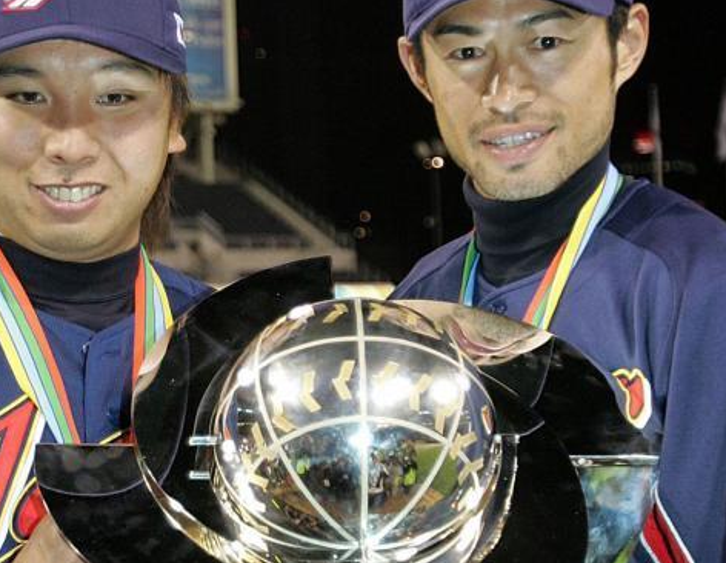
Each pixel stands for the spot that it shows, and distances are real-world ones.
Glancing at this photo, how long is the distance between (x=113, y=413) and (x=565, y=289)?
0.56 metres

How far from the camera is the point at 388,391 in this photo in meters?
1.05

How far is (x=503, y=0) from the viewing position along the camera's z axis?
1.70m

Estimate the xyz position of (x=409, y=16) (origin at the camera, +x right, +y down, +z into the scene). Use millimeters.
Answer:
(56, -323, 1777)

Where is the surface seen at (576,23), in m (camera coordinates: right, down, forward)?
(0.25, -0.30, 1.72)

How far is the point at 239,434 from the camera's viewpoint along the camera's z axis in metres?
1.10

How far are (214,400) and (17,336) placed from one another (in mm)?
610

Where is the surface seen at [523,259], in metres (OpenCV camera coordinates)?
(0.20, -0.03, 1.80)

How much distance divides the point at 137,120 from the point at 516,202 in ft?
1.54

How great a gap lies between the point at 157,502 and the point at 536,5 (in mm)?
812

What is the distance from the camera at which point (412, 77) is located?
1966 mm

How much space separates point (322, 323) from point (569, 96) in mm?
769

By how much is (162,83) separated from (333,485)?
0.84m

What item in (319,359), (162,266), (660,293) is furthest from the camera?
(162,266)

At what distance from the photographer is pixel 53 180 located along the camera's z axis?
1706 mm

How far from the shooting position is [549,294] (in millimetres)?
1618

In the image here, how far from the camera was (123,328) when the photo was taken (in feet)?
5.90

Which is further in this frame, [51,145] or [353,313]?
[51,145]

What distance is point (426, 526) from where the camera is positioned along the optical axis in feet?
3.61

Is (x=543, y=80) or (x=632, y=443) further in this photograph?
(x=543, y=80)

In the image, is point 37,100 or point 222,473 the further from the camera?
point 37,100

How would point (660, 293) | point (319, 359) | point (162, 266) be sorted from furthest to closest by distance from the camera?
point (162, 266) → point (660, 293) → point (319, 359)

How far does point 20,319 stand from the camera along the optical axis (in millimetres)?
1722
